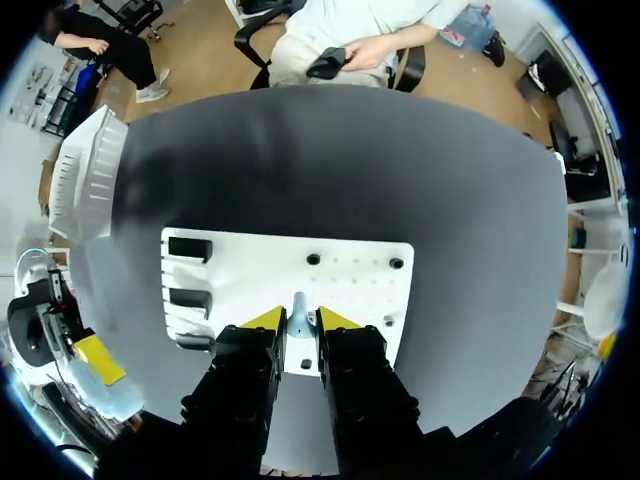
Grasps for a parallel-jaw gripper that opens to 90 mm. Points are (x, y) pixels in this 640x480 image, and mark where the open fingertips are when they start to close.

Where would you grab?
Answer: [[194, 265], [196, 228]]

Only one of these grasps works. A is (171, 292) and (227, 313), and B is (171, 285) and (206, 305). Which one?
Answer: A

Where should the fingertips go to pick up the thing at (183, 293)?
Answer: [[197, 280], [197, 313]]

